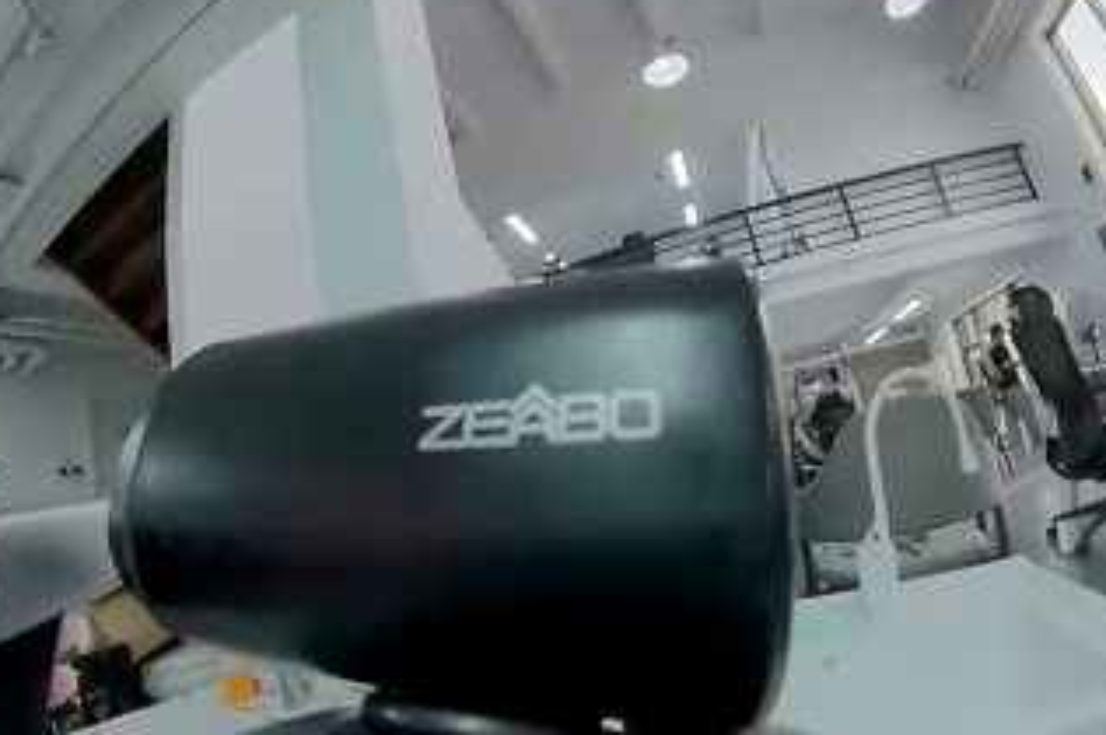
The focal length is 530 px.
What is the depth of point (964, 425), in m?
0.68
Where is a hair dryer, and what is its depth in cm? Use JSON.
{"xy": [446, 498], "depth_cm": 8.2}
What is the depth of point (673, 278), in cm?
8.5
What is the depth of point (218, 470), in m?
0.10
